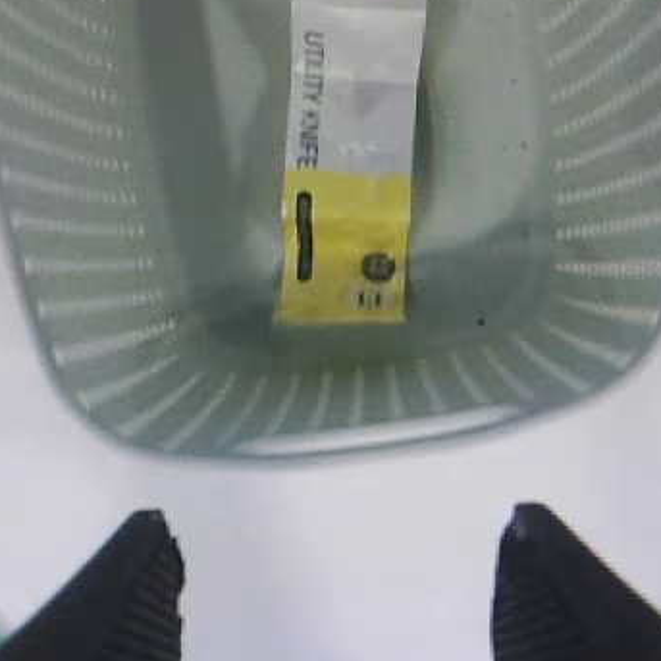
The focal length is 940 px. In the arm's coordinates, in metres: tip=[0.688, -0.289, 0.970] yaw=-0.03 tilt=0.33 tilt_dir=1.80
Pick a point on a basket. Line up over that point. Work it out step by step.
Basket: pixel (130, 29)
Spot straight below the gripper: (365, 365)
Gap right in the picture ≈ -0.075 m
Gap up in the picture ≈ 0.103 m
Picture right, in the arm's axes = (cos(yaw), sin(yaw)) = (cos(-0.03), sin(-0.03)) = (1.000, -0.030)
Picture up, in the arm's axes = (-sin(yaw), cos(yaw)) = (0.030, 1.000)
Move = gap right · picture right + gap up · picture up = -0.075 · (1.000, -0.030) + 0.103 · (0.030, 1.000) = (-0.072, 0.105) m
Goal = tip + move = (0.688, -0.289) + (-0.072, 0.105) = (0.616, -0.184) m
Distance to move = √((-0.072)² + 0.105²) = 0.127 m
Lined up before moving (within 0.02 m)? 0.127 ≥ 0.02, so no
